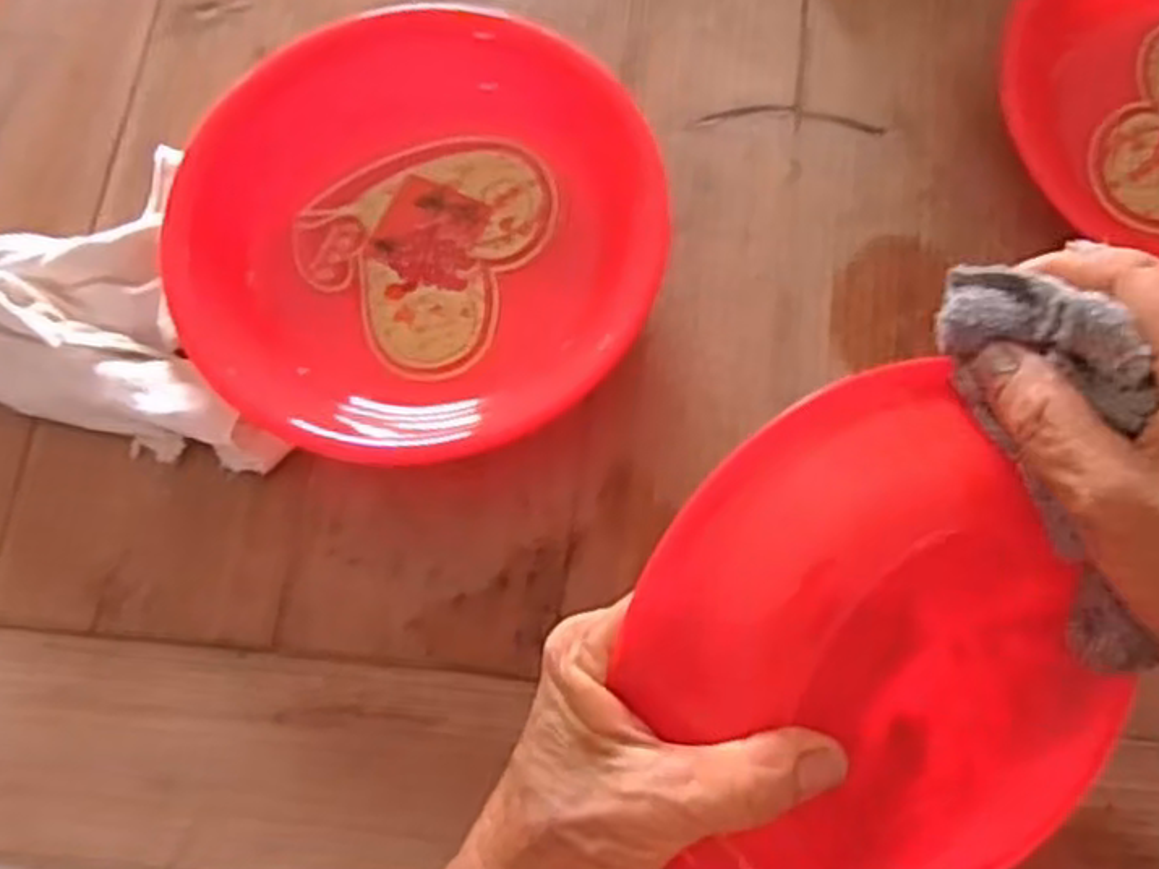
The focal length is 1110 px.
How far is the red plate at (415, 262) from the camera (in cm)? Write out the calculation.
Edge pixels: (160, 233), (670, 233)
Real size ≈ 20.8 cm
Apparent size = 670 - 160 = 510 px
Depth = focal length · real size / apparent size = 1110 · 20.8 / 510 = 45.3 cm
